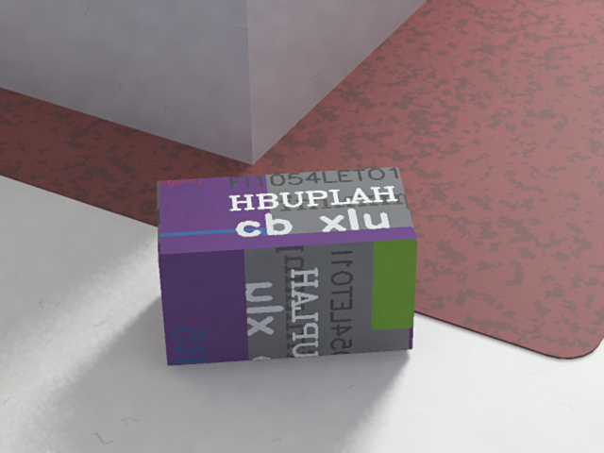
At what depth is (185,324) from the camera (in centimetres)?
45.2

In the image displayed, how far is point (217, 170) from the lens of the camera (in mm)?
553

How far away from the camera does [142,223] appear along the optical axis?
52.7 cm

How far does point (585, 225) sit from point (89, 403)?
0.192 meters

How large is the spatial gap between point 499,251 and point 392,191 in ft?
0.218

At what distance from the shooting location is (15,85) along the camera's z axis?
1.971 ft

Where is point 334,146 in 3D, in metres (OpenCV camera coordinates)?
(0.013, -0.031, 0.566)

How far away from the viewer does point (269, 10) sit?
0.532m

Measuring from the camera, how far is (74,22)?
564 mm

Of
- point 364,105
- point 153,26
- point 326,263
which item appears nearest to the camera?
point 326,263

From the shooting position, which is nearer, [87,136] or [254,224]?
[254,224]

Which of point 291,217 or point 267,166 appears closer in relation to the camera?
point 291,217

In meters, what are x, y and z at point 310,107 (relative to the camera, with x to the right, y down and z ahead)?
(0.004, -0.049, 0.588)

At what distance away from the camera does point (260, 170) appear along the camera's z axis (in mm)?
553

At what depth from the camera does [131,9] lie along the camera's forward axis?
1.788 feet

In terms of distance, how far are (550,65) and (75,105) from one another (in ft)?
0.663

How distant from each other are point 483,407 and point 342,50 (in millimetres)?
204
